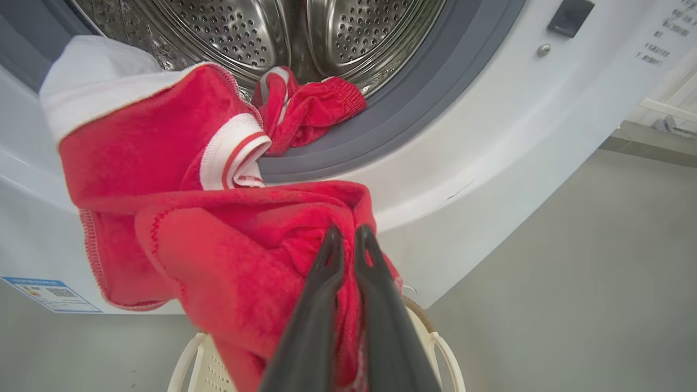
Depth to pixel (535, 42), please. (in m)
0.17 meters
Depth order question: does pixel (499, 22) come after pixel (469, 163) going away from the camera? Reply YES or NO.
NO
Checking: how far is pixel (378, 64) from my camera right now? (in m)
0.49 meters
